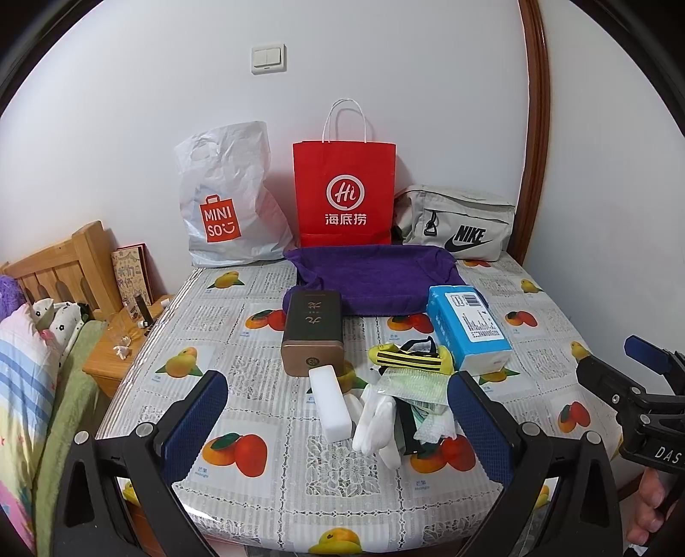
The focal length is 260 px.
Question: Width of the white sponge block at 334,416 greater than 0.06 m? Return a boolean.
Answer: False

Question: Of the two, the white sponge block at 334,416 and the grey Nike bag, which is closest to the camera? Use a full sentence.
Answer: Of the grey Nike bag and the white sponge block at 334,416, the one nearer the lens is the white sponge block.

